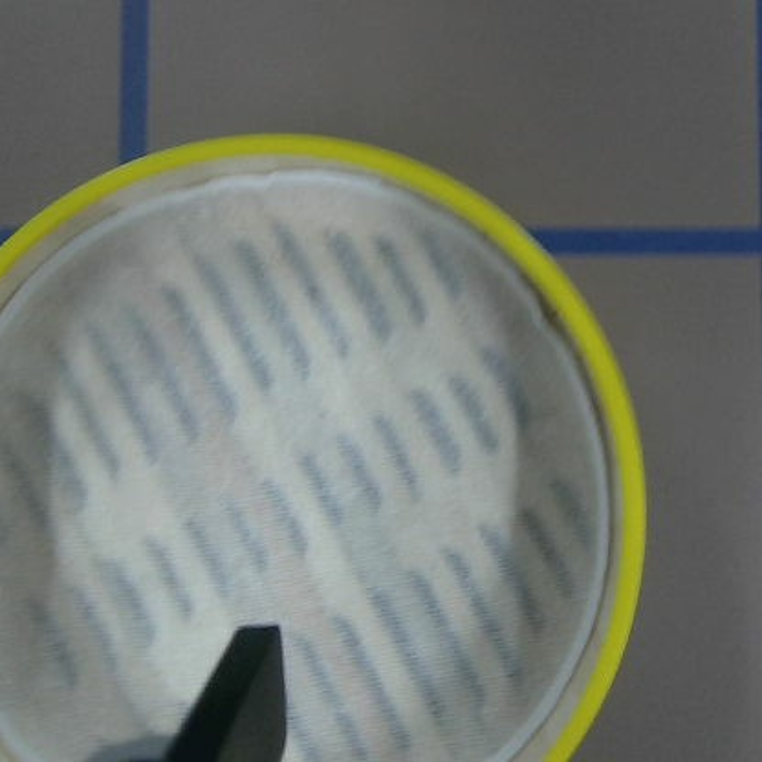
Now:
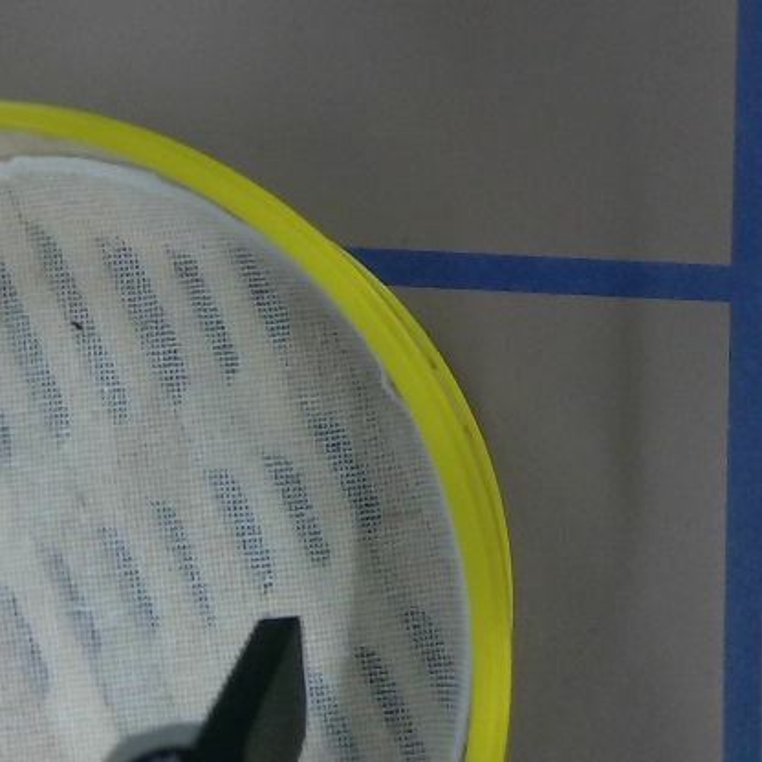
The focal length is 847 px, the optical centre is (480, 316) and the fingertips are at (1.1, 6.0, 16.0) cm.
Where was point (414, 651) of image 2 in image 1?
[561, 508]
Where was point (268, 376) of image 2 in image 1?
[449, 320]
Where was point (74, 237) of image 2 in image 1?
[306, 227]
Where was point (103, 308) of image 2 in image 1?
[330, 277]
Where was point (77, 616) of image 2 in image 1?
[324, 499]
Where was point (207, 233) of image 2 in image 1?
[403, 220]
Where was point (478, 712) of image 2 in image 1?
[620, 541]
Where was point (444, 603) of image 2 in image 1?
[581, 473]
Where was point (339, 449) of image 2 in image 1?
[501, 370]
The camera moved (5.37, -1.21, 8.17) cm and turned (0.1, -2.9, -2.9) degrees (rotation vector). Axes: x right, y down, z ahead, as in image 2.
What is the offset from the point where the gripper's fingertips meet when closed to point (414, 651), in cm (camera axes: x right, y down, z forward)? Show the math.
Same point in image 1: (561, 508)
Lens distortion: small
Corrected for the turn = (561, 508) rotated by (-0.1, 2.9, 2.9) degrees = (595, 516)
Disparity in x = 595 - 414 = 181 px
Pixels from centre = 595 - 480 = 115 px
Depth = (focal length * move right - pixels from centre * move ahead) / disparity = (847 * 5.37 - 115 * 8.17) / 181 = (4548.39 - 939.55) / 181 = 3608.84 / 181 = 19.9 cm
Right of the camera = (x - centre x) * depth / focal length = (414 - 480) * 19.9 / 847 = -1.6 cm
Down from the camera = (y - centre y) * depth / focal length = (651 - 316) * 19.9 / 847 = 7.9 cm
From the fingertips = (right, down, depth) - fingertips = (-1.6, 7.9, 19.9) - (1.1, 6.0, 16.0) = (-2.7, 1.9, 3.9) cm
Between the fingers? no
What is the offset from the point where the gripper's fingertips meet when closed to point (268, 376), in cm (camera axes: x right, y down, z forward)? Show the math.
Same point in image 1: (449, 320)
Lens distortion: small
Corrected for the turn = (449, 320) rotated by (-0.1, 2.9, 2.9) degrees = (492, 321)
Disparity in x = 492 - 268 = 224 px
Pixels from centre = 492 - 480 = 12 px
Depth = (focal length * move right - pixels from centre * move ahead) / disparity = (847 * 5.37 - 12 * 8.17) / 224 = (4548.39 - 98.04) / 224 = 4450.35 / 224 = 19.9 cm
Right of the camera = (x - centre x) * depth / focal length = (268 - 480) * 19.9 / 847 = -5.0 cm
Down from the camera = (y - centre y) * depth / focal length = (376 - 316) * 19.9 / 847 = 1.4 cm
From the fingertips = (right, down, depth) - fingertips = (-5.0, 1.4, 19.9) - (1.1, 6.0, 16.0) = (-6.1, -4.6, 3.9) cm
Between the fingers? no
